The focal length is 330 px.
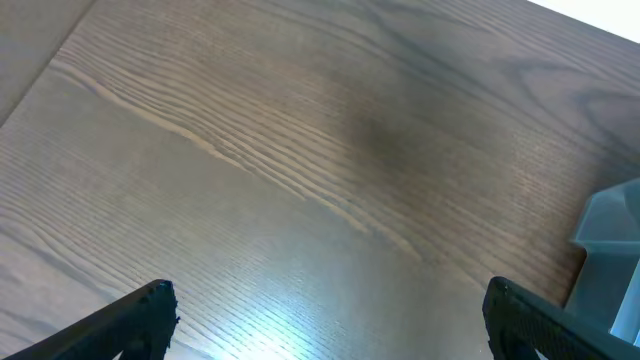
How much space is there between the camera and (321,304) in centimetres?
33.8

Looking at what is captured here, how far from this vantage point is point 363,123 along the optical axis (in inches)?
14.91

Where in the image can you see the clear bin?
[610, 261]

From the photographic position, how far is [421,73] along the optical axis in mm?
391

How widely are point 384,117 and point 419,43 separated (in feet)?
0.356

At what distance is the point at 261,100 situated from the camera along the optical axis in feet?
1.276

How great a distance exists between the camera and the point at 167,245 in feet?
1.168

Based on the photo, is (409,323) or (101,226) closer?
(409,323)

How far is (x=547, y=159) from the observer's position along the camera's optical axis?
363 mm

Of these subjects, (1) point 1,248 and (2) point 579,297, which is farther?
(1) point 1,248

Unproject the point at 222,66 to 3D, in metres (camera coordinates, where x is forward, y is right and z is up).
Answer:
(0.400, -0.123, 0.142)

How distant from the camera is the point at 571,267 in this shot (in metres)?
0.339

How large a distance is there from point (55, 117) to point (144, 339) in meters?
0.432

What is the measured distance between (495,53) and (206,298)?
439 mm

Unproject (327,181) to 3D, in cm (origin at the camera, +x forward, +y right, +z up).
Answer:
(36.5, 0.6, -0.1)

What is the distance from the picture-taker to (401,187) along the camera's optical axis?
14.24 inches

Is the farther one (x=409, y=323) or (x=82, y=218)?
(x=82, y=218)

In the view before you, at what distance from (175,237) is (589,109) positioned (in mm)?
496
